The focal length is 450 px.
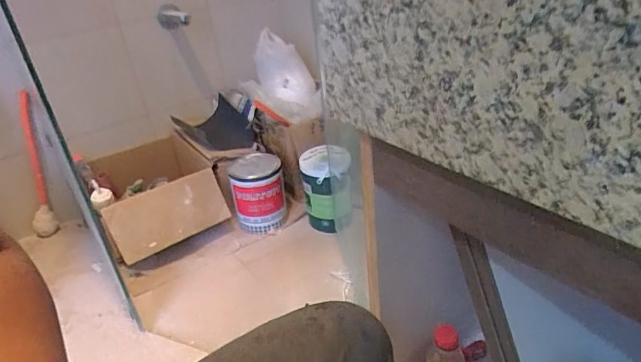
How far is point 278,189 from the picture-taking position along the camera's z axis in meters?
1.352

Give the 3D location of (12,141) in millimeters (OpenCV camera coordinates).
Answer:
(-879, -113, 1298)

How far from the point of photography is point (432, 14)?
296 millimetres

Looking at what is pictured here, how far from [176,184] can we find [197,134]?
7.17 inches

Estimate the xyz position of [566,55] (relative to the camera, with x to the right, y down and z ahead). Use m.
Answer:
(0.130, -0.066, 0.237)

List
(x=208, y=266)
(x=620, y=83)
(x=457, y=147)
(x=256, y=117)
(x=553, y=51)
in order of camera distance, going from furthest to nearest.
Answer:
(x=256, y=117), (x=208, y=266), (x=457, y=147), (x=553, y=51), (x=620, y=83)

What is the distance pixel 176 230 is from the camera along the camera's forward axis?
4.187 feet

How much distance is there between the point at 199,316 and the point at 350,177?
549 mm

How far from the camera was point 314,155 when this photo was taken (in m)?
1.306

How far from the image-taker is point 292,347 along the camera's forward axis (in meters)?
0.396

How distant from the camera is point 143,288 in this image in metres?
1.240

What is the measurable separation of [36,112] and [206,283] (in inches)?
26.58

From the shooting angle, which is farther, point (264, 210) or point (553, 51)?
point (264, 210)

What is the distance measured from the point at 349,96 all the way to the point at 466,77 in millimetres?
131

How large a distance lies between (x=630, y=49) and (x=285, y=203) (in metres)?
1.235

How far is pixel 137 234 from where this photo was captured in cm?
123.4

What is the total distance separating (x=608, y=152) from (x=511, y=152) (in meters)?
0.058

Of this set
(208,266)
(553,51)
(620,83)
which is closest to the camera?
(620,83)

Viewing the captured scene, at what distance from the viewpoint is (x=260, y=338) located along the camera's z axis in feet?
1.348

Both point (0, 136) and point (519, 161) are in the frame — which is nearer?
point (519, 161)

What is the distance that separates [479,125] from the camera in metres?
0.297

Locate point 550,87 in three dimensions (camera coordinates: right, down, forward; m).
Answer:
(0.129, -0.052, 0.250)
